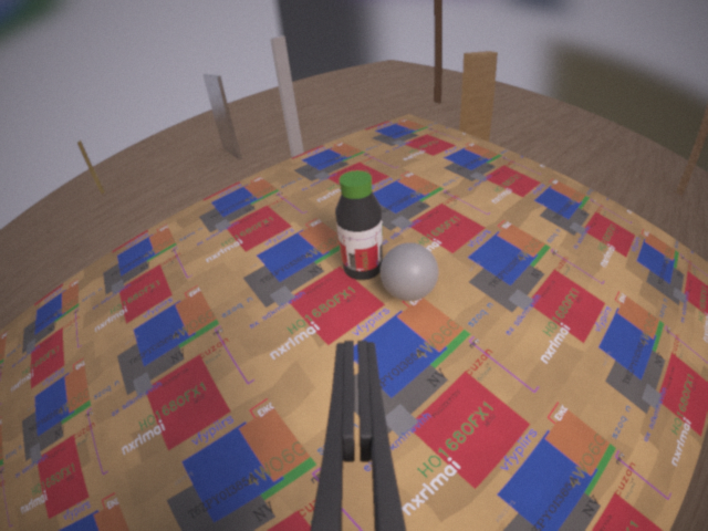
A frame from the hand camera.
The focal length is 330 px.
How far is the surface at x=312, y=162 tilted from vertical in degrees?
90
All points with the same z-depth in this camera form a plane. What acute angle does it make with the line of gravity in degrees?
44
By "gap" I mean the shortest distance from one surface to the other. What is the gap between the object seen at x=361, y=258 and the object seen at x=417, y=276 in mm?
11
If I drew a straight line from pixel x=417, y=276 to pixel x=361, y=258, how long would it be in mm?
67
